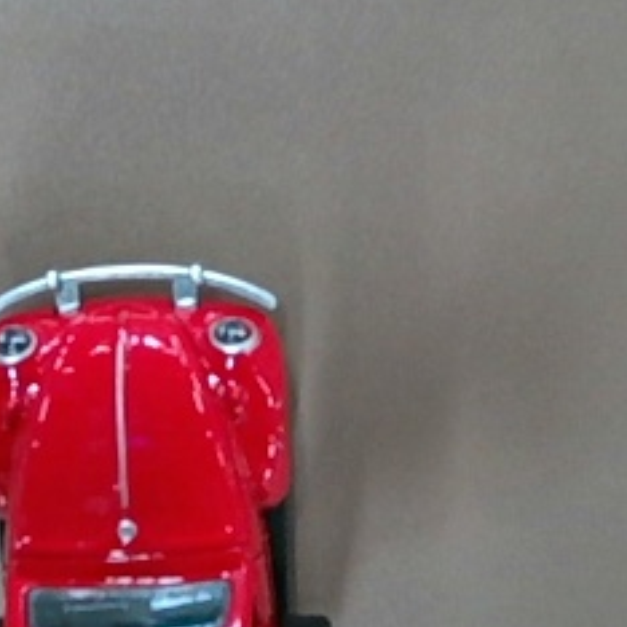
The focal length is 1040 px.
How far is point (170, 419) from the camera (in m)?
0.133
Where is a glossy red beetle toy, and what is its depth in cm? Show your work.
Position in the image: (129, 416)
Opposite edges: (6, 589), (274, 589)
Size in pixels = 274 - 6 = 268 px
Physical size ≈ 3.5 cm
Depth = focal length * physical size / size in pixels = 1040 * 3.5 / 268 = 13.6 cm
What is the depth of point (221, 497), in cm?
13.3
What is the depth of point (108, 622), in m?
0.128
